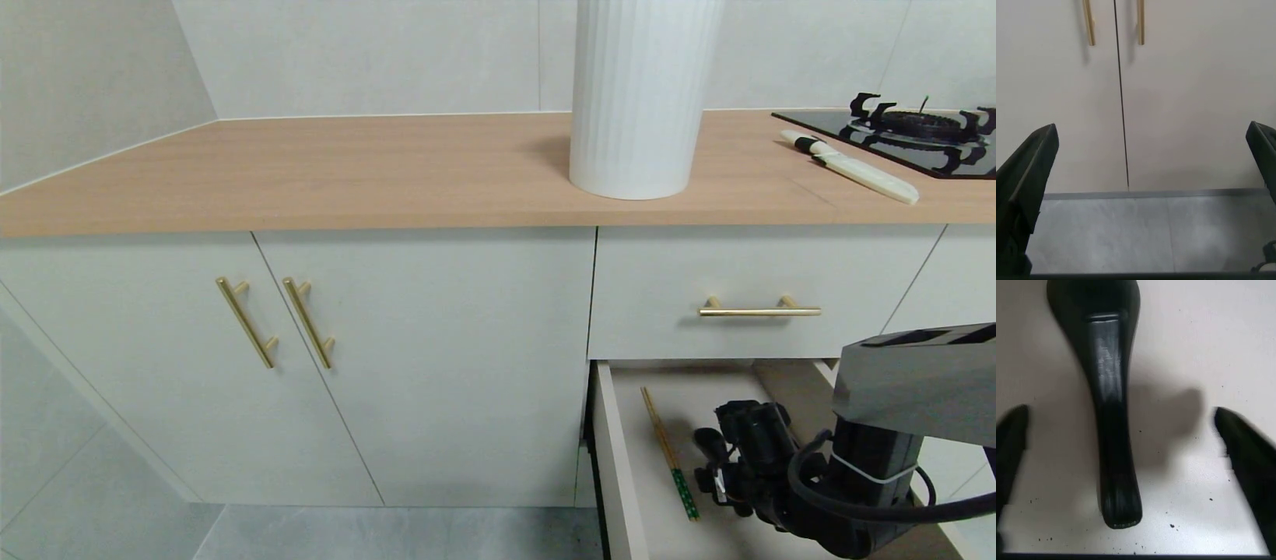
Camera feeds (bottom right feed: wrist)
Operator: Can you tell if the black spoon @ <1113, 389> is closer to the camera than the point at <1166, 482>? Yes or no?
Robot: Yes.
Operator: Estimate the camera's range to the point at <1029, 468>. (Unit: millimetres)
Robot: Approx. 142 mm.
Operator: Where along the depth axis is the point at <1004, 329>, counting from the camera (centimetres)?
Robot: Approx. 13.4 cm.
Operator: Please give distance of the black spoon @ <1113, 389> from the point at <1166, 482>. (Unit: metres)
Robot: Approx. 0.068 m.
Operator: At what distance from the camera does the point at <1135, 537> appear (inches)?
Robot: Approx. 6.2 in.
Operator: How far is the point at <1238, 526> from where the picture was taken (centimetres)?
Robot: Approx. 16.9 cm.
